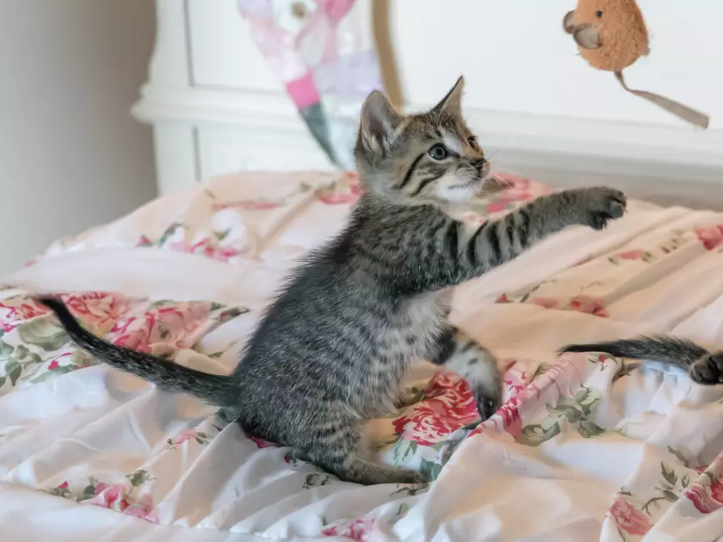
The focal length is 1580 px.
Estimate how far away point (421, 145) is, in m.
0.945
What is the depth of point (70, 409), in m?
0.967
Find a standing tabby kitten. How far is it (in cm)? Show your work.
Location: (371, 296)
Opposite edges: (238, 420), (610, 189)
Size in the image = √((610 - 238)² + (420 - 189)²) = 438 px
Physical size ≈ 26.0 cm
Distance from the camera = focal length × physical size / size in the image = 1580 × 26.0 / 438 = 93.8 cm
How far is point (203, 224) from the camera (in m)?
1.250
